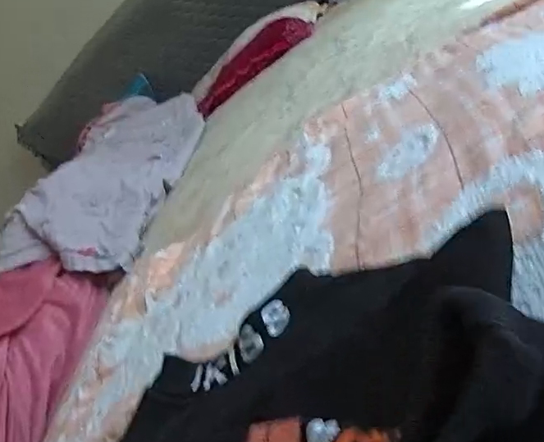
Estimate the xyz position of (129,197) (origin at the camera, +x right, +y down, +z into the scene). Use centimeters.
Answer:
(-30.7, -6.2, 105.7)

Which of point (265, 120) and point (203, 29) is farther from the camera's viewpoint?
point (203, 29)

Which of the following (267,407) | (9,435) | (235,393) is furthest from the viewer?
(9,435)

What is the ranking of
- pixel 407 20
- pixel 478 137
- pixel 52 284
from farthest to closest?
pixel 52 284
pixel 407 20
pixel 478 137

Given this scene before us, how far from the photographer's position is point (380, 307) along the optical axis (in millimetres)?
249

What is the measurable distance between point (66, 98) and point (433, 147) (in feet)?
7.275

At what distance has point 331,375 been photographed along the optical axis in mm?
239

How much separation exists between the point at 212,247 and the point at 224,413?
0.300 meters

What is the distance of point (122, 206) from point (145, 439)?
2.453 feet

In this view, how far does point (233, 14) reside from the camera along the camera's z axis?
1.917m

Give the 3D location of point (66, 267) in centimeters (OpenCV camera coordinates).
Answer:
(-39.5, 6.5, 90.3)

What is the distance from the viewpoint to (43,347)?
78.8 centimetres

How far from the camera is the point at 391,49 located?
0.691m

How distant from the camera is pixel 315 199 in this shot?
45.0 centimetres

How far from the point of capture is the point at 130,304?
640 millimetres

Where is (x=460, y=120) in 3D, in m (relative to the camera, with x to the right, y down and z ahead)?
(0.140, -0.083, 0.369)

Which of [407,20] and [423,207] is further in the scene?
[407,20]

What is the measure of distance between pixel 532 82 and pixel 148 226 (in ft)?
2.745

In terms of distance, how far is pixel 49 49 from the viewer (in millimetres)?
2217

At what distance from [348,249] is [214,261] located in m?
0.219

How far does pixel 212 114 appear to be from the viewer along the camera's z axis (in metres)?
1.604

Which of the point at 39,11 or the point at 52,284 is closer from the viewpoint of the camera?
the point at 52,284

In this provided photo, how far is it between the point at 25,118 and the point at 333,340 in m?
2.610
